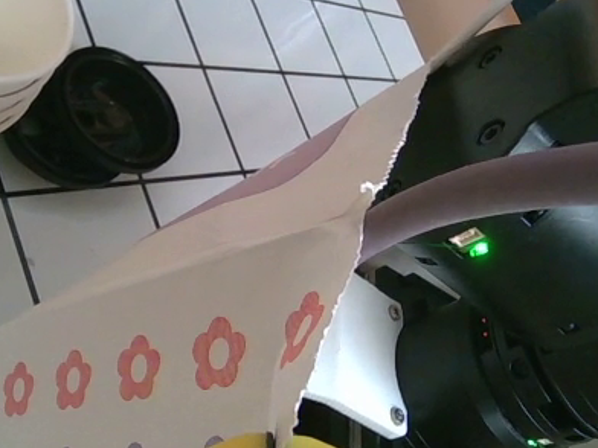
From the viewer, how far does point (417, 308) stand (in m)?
0.24

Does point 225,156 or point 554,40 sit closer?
point 554,40

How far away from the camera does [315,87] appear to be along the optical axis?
61.9 centimetres

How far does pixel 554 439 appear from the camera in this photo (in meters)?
0.19

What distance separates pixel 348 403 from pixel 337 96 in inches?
19.27

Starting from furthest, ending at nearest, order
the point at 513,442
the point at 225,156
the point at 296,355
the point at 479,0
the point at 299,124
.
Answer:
the point at 479,0
the point at 299,124
the point at 225,156
the point at 513,442
the point at 296,355

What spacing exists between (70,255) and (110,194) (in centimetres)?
5.6

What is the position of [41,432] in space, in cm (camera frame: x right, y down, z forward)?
(-6.3, 5.1, 14.1)

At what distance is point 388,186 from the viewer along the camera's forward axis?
5.65 inches

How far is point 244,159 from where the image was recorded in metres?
0.51

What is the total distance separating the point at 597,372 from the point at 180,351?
11.8cm

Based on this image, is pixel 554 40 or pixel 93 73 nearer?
pixel 554 40

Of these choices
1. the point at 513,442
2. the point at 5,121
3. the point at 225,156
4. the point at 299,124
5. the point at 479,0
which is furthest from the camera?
the point at 479,0

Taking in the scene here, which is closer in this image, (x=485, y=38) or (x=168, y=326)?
(x=168, y=326)

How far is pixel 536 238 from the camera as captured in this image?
13.4cm

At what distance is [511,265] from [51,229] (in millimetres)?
302

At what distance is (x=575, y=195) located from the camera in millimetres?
82

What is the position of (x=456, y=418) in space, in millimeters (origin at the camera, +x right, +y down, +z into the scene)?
(51, 63, 197)

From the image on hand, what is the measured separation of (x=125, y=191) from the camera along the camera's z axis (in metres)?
0.41

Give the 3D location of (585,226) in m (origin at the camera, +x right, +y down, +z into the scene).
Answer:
(0.062, 0.001, 0.134)

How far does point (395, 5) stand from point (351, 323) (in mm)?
705

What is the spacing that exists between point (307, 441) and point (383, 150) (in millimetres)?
57

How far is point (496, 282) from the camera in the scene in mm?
146
